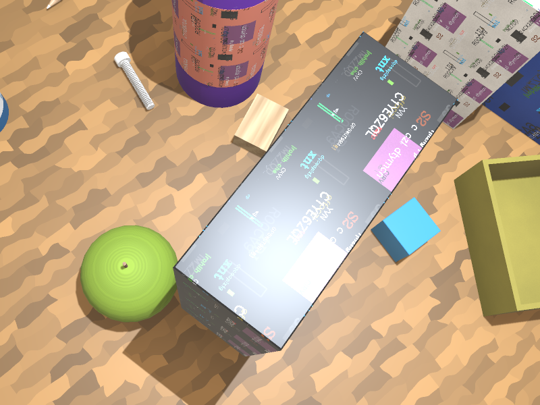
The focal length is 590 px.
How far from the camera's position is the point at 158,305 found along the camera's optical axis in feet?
1.39

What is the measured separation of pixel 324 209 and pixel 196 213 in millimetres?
220

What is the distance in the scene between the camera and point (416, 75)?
317 mm

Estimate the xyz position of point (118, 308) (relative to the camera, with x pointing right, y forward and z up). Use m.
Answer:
(-0.105, 0.413, -0.073)

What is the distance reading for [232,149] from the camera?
0.51 meters

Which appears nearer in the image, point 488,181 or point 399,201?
point 488,181

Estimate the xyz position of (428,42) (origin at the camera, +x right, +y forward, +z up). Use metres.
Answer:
(0.125, 0.467, 0.126)

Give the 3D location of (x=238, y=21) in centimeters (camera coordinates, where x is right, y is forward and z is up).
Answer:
(-2.1, 39.1, 11.9)

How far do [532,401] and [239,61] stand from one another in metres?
0.36

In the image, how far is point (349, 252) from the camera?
0.29 m

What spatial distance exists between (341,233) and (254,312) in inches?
2.24

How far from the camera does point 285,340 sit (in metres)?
0.27

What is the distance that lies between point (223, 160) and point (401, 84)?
0.735ft

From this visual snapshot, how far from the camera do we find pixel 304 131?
0.986ft

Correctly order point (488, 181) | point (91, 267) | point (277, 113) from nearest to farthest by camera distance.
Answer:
point (91, 267), point (488, 181), point (277, 113)

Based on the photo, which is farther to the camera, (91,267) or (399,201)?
(399,201)

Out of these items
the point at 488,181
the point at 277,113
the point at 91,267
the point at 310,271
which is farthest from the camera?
the point at 277,113

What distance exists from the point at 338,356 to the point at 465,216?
16.5 centimetres

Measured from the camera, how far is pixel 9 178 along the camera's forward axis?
18.95 inches

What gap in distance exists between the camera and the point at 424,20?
45.0cm

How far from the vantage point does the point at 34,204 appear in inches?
18.83

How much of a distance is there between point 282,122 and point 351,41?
0.369ft
